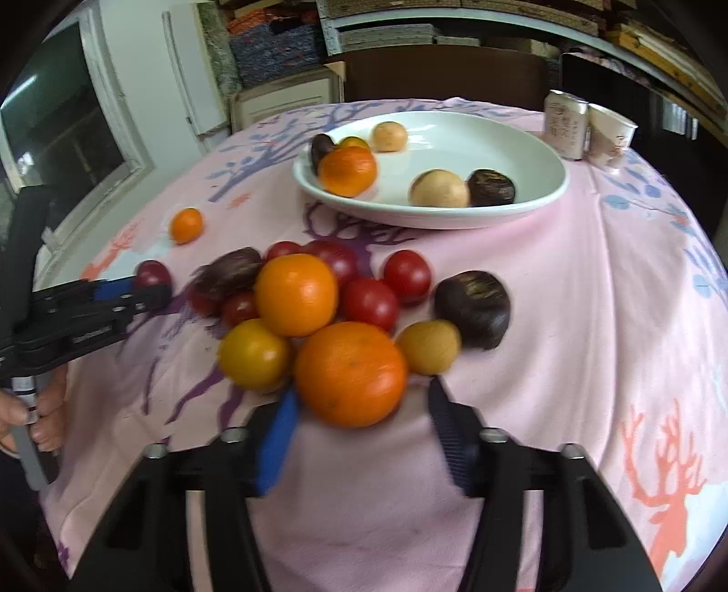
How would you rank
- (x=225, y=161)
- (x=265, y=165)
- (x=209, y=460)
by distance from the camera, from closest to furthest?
1. (x=209, y=460)
2. (x=265, y=165)
3. (x=225, y=161)

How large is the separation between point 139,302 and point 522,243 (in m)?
0.278

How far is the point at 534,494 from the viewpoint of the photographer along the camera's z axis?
0.085 m

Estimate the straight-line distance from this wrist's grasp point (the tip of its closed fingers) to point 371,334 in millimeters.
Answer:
33

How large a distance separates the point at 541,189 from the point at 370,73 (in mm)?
1095

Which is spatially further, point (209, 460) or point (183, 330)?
point (183, 330)

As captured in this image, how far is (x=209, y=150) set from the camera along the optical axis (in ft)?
3.736

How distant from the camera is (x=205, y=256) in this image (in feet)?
0.741

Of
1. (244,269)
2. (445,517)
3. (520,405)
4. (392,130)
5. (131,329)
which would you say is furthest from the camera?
(392,130)

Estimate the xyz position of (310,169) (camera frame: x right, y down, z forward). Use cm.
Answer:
(-5.1, -13.1, 23.5)

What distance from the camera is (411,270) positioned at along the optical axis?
142 millimetres

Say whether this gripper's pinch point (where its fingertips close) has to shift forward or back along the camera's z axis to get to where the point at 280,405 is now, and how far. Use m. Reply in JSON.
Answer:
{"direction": "back", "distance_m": 0.032}

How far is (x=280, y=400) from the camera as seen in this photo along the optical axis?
10.1 centimetres

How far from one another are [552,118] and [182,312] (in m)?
0.457

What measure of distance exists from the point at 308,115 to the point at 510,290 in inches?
21.23

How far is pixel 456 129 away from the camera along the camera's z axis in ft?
0.932

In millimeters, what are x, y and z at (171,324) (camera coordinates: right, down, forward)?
(-153, 10, 182)

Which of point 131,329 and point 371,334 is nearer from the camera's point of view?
point 371,334

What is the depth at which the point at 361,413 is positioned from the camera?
100mm

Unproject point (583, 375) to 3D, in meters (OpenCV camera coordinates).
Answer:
(0.114, 0.034, 0.111)

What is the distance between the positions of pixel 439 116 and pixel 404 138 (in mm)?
87

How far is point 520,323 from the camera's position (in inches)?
5.47

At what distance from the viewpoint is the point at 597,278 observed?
0.145 meters

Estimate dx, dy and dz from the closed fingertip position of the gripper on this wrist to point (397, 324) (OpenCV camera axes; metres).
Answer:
(0.016, -0.029, 0.021)

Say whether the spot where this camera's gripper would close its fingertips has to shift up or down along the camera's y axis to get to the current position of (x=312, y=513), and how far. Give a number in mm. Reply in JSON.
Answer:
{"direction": "down", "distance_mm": 52}

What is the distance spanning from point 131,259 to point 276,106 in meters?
1.186

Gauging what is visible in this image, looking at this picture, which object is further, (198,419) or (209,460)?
(198,419)
